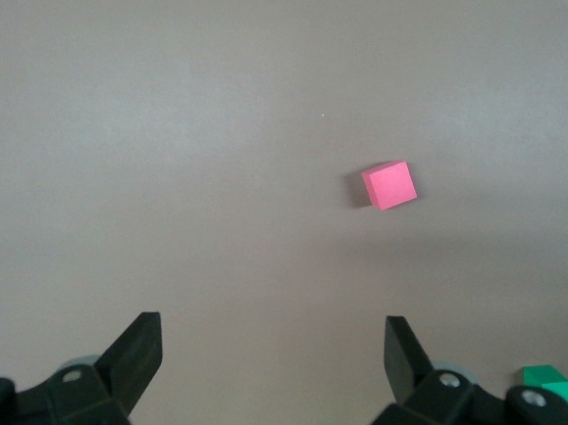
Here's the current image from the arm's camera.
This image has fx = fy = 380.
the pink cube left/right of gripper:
right
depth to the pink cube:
0.575 m
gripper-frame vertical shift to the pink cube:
up by 0.046 m
